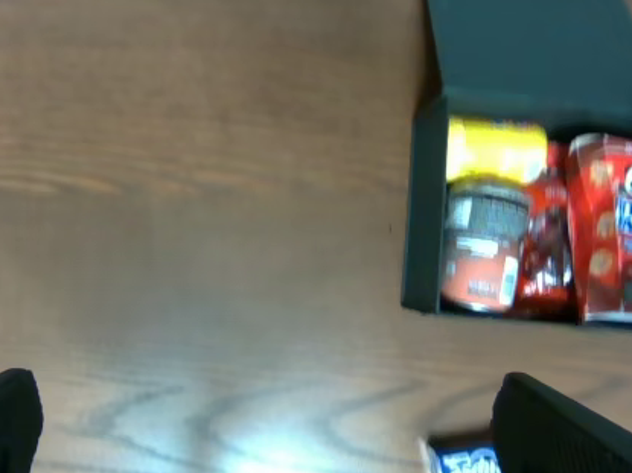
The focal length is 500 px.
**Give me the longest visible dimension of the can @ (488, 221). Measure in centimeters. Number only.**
11.1

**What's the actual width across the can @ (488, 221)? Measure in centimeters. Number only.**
6.3

